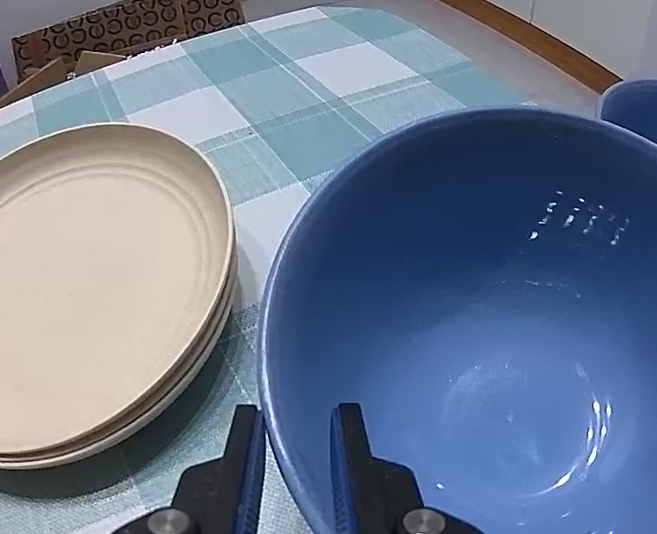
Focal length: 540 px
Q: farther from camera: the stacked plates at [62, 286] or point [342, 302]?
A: The stacked plates at [62, 286]
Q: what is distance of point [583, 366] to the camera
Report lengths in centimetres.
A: 19.5 centimetres
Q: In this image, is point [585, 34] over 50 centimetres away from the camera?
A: Yes
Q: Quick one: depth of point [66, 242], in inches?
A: 10.6 inches
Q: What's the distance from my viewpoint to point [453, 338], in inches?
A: 7.9 inches
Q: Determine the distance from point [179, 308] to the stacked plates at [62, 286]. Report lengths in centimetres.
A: 7.1 centimetres
